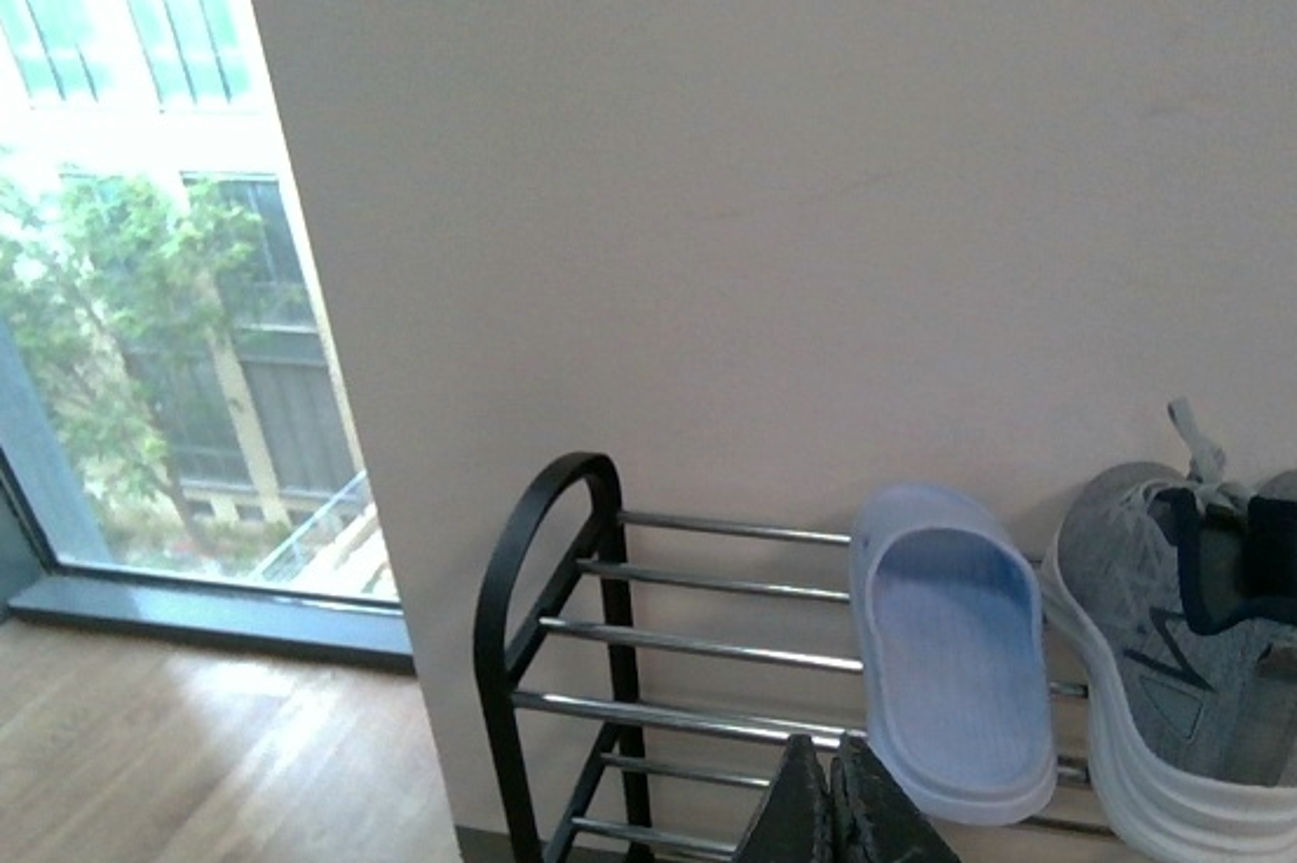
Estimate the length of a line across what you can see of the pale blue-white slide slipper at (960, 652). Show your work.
Physical size ~ 8.4 cm
Edges: (864, 662), (1040, 645)
Apparent size = sqrt((1040 - 864)**2 + (662 - 645)**2) = 177 px
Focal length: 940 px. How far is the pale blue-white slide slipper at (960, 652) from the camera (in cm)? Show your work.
Distance from the camera = focal length * physical size / apparent size = 940 * 8.4 / 177 = 44.6 cm
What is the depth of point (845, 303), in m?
0.52
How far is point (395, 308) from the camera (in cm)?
57.3
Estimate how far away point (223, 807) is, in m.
1.06
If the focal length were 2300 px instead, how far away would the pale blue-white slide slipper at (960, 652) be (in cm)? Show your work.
Distance from the camera = focal length * physical size / apparent size = 2300 * 8.4 / 177 = 109.2 cm
